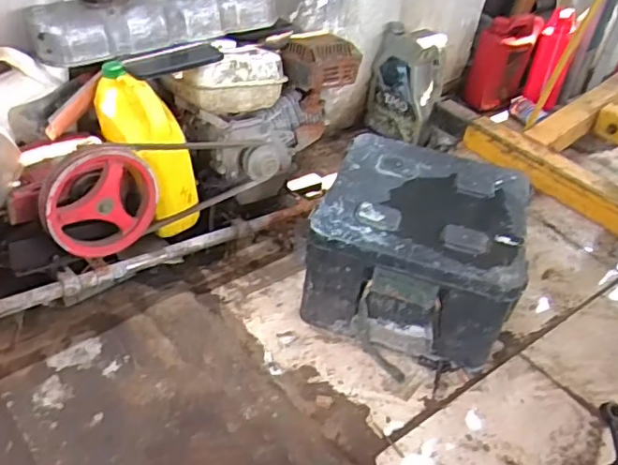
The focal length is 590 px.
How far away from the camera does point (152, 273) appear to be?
112.9 cm

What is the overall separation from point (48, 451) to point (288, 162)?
679mm

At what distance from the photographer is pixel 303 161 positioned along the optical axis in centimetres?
154.8

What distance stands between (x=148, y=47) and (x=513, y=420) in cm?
91.1

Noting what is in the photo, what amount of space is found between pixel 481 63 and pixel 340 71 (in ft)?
2.424

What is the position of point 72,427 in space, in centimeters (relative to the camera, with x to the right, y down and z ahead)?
(-36.2, 29.7, 90.4)

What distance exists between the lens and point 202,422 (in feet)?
3.021

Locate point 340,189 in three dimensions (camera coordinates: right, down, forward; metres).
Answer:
(0.058, -0.079, 1.097)

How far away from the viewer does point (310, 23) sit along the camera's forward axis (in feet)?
4.648

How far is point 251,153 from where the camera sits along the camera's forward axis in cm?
116.5

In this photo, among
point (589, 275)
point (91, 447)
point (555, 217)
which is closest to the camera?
point (91, 447)

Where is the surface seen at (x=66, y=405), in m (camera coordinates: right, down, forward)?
(-0.385, 0.274, 0.938)

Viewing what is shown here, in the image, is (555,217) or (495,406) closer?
(495,406)

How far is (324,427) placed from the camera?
3.109ft

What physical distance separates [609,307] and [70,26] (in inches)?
45.04

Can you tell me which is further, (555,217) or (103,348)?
(555,217)

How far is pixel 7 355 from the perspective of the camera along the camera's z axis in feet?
3.254

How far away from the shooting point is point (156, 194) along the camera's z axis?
39.96 inches

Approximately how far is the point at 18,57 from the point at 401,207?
0.711 metres

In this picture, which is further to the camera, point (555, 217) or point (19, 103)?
point (555, 217)

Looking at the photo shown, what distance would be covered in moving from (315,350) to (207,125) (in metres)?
0.467

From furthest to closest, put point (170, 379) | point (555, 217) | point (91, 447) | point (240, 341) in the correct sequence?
1. point (555, 217)
2. point (240, 341)
3. point (170, 379)
4. point (91, 447)

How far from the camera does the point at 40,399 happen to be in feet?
3.093
